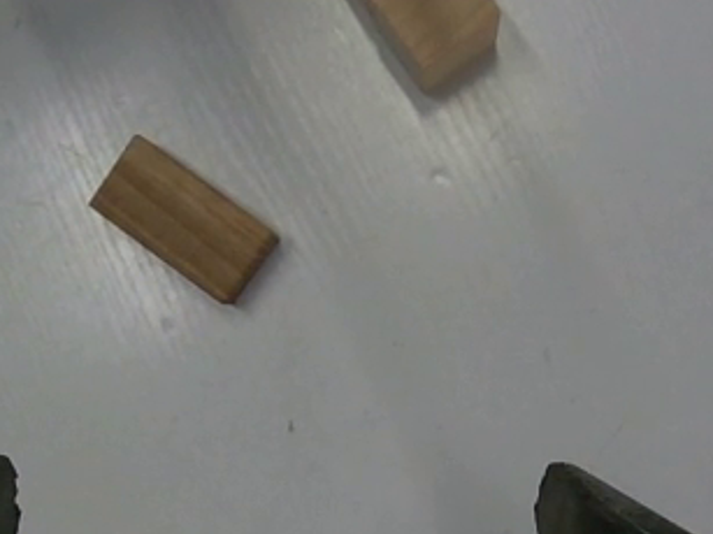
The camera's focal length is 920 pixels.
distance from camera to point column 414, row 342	12 inches
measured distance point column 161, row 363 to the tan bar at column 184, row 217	2 inches
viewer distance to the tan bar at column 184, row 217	12 inches
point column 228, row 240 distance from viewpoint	12 inches
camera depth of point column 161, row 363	13 inches
